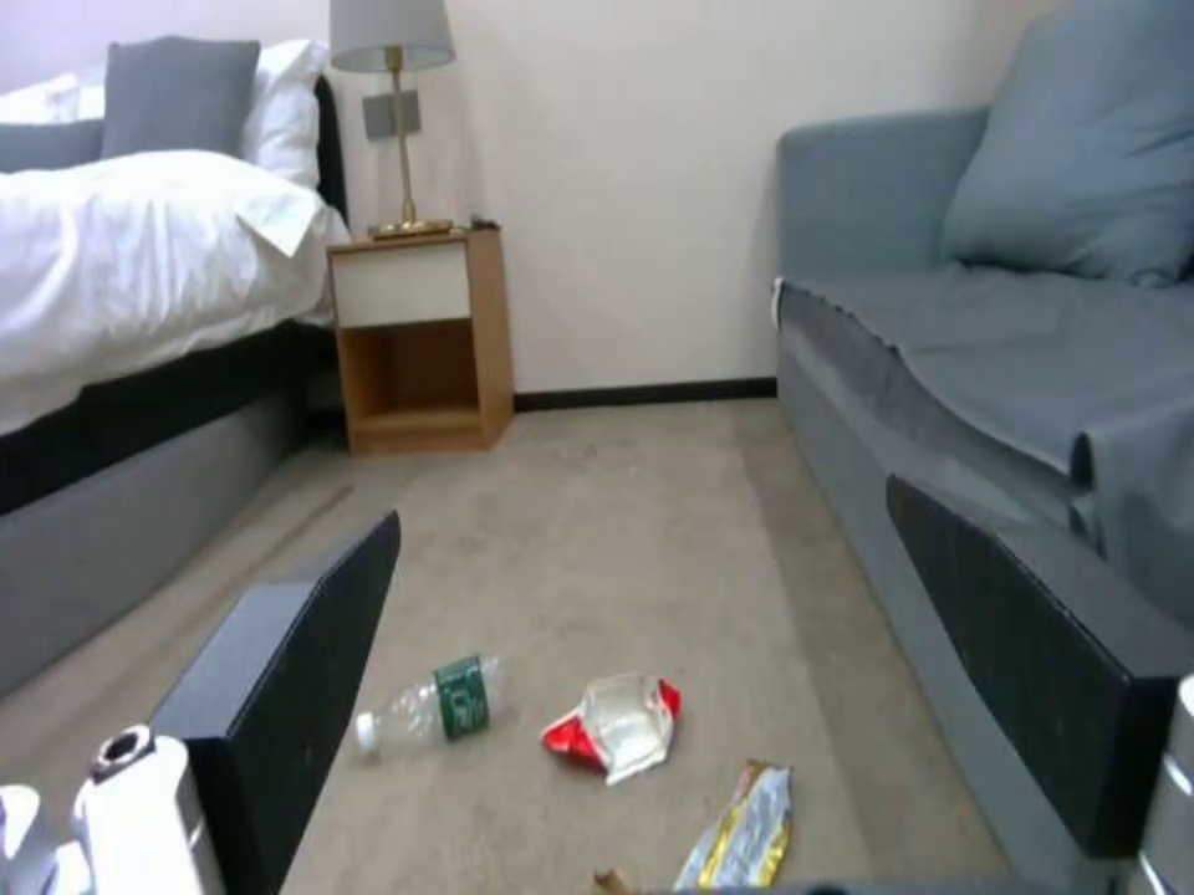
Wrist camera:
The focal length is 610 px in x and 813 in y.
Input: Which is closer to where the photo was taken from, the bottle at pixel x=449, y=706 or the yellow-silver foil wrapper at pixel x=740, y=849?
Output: It looks like the yellow-silver foil wrapper is nearer.
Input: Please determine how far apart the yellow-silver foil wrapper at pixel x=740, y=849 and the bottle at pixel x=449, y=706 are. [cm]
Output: It's about 33.9cm.
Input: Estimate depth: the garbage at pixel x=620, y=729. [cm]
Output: Roughly 66.8cm from the viewpoint.
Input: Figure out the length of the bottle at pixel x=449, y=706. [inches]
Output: 7.3in, roughly.
